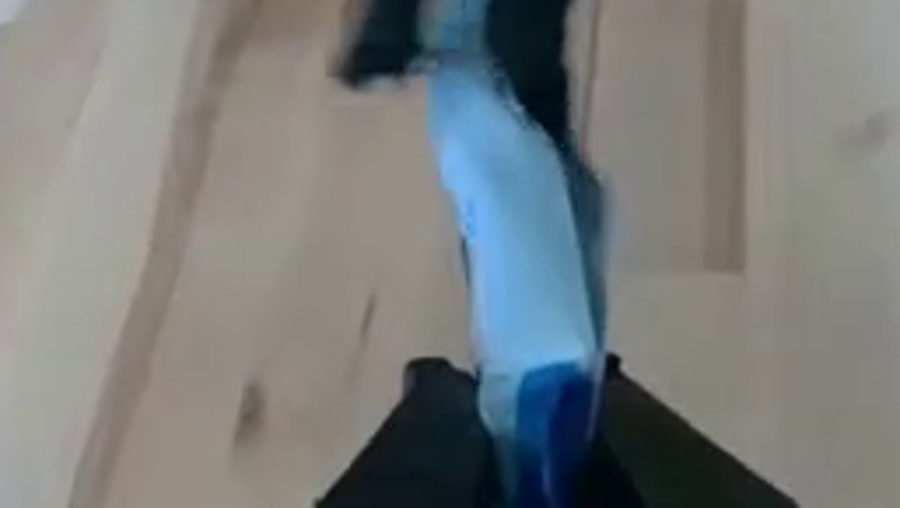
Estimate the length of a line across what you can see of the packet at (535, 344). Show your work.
Real size ≈ 1.1 cm
Edges: (476, 354), (600, 335)
Size in the image = √((600 − 476)² + (354 − 335)²) = 125 px
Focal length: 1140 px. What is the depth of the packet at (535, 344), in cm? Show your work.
Depth = focal length × real size ÷ size in the image = 1140 × 1.1 ÷ 125 = 10.0 cm
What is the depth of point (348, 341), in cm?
30.9
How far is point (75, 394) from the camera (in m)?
0.324
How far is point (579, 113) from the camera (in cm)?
33.2
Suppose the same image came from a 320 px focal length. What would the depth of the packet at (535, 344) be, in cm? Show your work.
Depth = focal length × real size ÷ size in the image = 320 × 1.1 ÷ 125 = 2.8 cm
